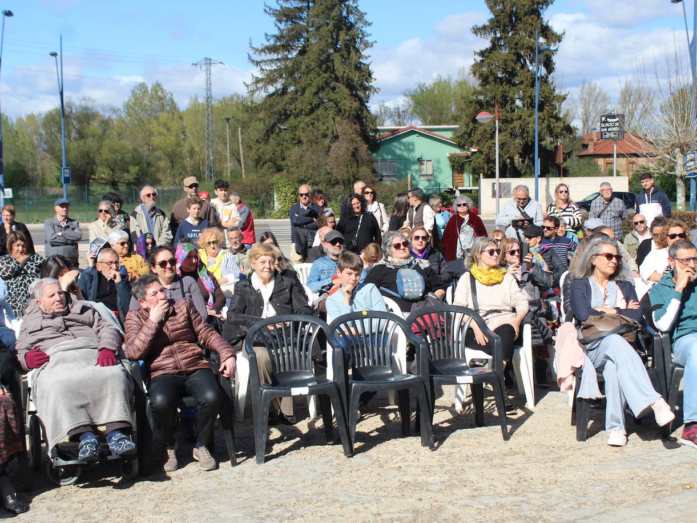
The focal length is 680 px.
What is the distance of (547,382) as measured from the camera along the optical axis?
6.44 meters

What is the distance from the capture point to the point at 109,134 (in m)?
53.4

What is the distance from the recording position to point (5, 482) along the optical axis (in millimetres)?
3868

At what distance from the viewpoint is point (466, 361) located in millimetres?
5360

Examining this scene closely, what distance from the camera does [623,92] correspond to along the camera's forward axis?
32.6 m

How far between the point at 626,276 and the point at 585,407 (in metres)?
1.18

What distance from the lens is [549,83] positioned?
124ft

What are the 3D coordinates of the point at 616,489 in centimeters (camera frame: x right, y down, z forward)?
(154, 131, 395)

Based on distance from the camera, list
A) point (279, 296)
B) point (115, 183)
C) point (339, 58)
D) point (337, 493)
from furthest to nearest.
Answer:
point (115, 183), point (339, 58), point (279, 296), point (337, 493)

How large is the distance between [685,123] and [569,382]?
2220 cm

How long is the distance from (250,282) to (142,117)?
60.0 metres

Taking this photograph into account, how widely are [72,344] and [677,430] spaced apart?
4332 mm

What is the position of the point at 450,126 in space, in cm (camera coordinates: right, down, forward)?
(772, -1020, 5179)

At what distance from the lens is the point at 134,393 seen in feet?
14.4

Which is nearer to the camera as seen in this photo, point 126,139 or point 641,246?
point 641,246

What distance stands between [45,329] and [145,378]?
754 mm

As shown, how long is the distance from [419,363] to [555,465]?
1103 millimetres

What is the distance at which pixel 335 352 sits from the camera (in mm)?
4648

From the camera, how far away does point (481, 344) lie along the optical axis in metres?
5.43

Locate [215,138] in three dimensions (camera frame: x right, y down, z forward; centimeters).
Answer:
(-1132, -1047, 5815)

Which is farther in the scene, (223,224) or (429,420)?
(223,224)

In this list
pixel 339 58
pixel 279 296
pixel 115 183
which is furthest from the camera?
pixel 115 183

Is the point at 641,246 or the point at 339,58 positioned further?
the point at 339,58
